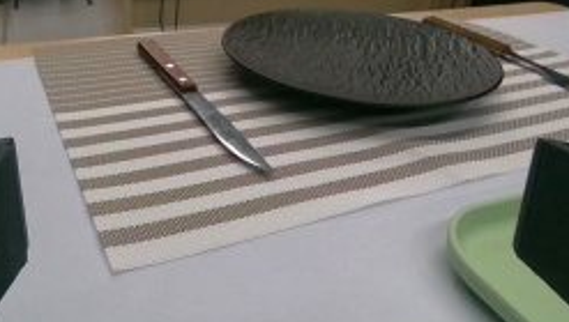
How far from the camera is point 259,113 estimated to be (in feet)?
1.088

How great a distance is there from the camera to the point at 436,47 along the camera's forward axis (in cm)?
43.3

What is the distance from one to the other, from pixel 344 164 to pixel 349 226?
0.056 m

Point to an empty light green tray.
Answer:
(560, 316)

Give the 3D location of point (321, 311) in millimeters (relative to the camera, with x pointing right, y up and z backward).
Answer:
(13, -57, -196)

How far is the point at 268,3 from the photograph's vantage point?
1.735 metres

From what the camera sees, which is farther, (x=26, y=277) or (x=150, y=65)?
(x=150, y=65)

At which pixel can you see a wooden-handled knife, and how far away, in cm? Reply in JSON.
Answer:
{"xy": [206, 102], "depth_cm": 32.4}

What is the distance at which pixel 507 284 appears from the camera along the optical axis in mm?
219

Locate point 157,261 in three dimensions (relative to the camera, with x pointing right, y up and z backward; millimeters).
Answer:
(-53, -42, -205)

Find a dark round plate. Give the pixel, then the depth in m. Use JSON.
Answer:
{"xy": [360, 58], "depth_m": 0.417}

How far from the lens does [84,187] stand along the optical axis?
0.789 ft

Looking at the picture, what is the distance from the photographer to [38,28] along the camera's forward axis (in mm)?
2487

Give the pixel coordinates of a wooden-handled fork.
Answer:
(503, 47)

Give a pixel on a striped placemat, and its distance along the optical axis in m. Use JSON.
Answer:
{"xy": [328, 157], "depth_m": 0.293}

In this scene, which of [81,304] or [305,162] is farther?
[305,162]

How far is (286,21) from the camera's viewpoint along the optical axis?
45.0cm

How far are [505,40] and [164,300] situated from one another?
46.3 cm

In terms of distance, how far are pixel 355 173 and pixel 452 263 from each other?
0.080 metres

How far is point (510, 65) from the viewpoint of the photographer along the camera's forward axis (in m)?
0.459

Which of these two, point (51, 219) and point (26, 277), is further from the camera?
point (51, 219)

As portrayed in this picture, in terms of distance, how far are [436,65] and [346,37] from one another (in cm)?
8.3
